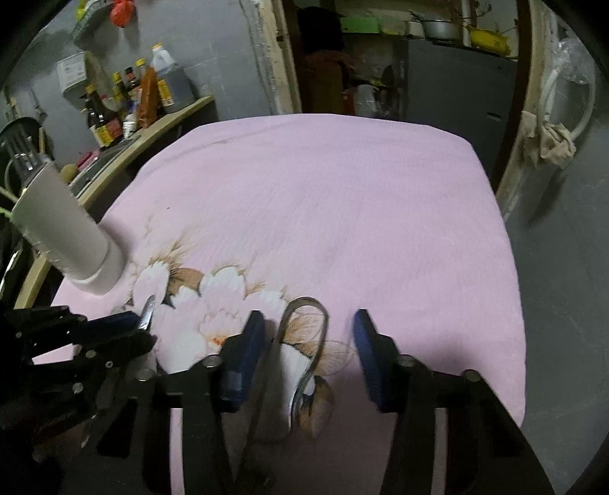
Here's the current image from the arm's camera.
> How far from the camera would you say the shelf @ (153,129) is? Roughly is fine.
46 cm
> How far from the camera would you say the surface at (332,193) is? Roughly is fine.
18 cm
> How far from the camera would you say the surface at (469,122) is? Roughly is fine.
67 cm
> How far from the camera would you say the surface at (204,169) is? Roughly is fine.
23 cm
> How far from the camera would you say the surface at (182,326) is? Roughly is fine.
13 cm
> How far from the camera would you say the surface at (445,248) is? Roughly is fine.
14 cm
